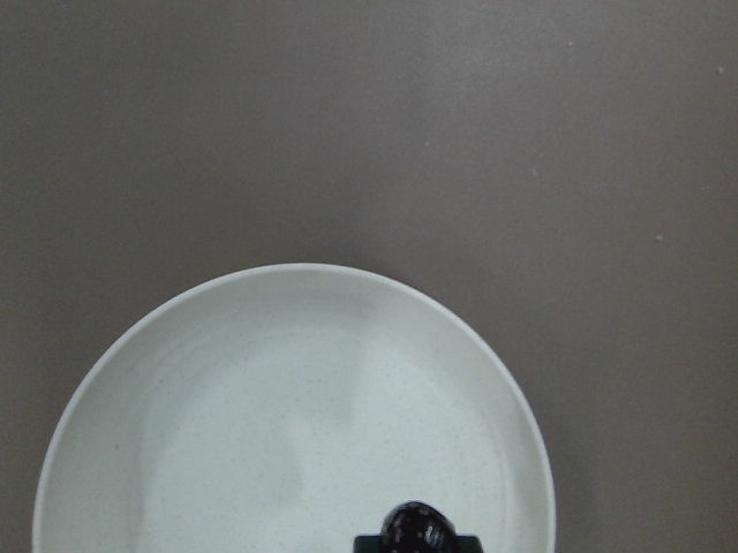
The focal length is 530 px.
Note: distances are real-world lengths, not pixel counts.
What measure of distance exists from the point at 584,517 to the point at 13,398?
258 millimetres

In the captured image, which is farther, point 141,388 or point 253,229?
point 253,229

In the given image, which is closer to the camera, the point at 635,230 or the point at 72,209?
the point at 72,209

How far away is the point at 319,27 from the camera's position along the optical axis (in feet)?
0.832

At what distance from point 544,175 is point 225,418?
184mm

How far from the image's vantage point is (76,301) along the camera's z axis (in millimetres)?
234

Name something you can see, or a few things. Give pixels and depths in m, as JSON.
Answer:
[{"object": "round cream-white plate", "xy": [232, 438], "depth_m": 0.228}, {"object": "red cherry", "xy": [418, 528], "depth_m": 0.138}]

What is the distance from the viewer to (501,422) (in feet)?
0.739

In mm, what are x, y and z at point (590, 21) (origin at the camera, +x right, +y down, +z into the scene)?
(110, -127, 266)

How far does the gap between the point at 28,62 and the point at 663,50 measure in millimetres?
305

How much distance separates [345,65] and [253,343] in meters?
0.137

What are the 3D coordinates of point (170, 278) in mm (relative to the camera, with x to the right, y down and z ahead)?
(-89, 2, 238)

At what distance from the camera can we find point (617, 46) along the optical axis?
26.5 cm

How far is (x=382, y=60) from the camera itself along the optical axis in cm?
25.5

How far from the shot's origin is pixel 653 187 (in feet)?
0.854

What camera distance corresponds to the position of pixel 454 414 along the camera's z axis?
0.235 metres

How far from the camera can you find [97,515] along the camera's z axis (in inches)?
8.29
